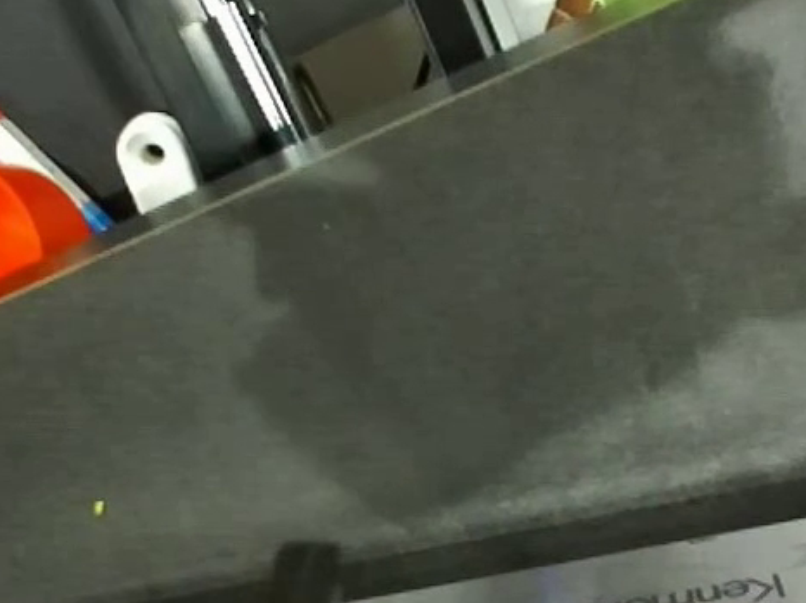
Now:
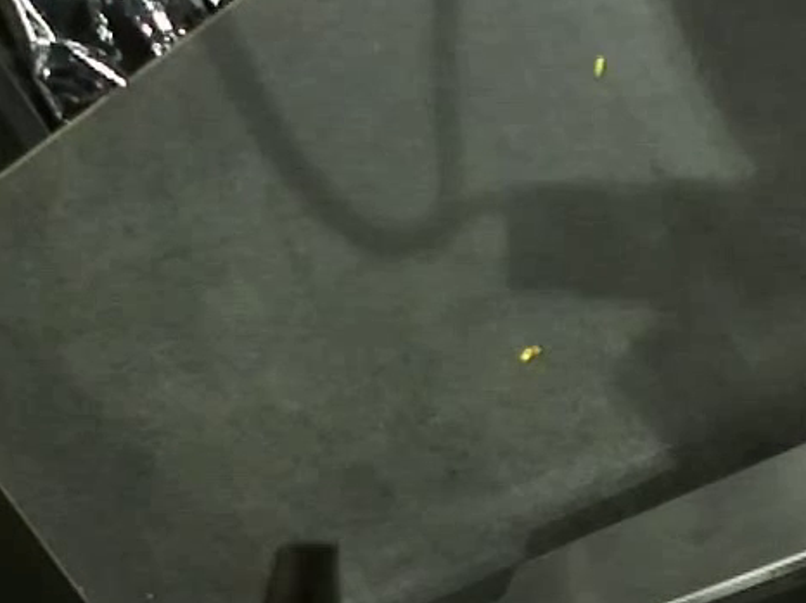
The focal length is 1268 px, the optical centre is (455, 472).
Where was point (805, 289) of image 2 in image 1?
out of view
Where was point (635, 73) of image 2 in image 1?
[132, 517]
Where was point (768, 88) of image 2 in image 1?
[246, 540]
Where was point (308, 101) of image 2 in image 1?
out of view
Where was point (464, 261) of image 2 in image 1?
out of view
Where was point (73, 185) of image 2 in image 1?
out of view
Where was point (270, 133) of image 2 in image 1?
out of view
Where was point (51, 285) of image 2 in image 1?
out of view
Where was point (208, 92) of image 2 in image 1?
out of view
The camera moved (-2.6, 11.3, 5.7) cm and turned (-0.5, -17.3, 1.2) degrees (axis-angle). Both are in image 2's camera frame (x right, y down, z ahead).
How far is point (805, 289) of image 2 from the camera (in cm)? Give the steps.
Same point in image 1: out of view, so can't triangulate
Depth by eye ≈ 33.9 cm
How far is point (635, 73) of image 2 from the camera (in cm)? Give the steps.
Same point in image 1: (132, 517)
Lens distortion: small
With the camera's turn undone = (132, 517) rotated by (0.5, 17.3, -1.2) degrees = (523, 507)
Parallax in y = 507 - 73 = 434 px
Pixels from centre = 507 - 472 = 35 px
Depth = (focal length * move down - pixels from centre * move ahead) / parallax = (1268 * 11.3 - 35 * 5.7) / 434 = (14328.4 - 199.5) / 434 = 14128.9 / 434 = 32.6 cm
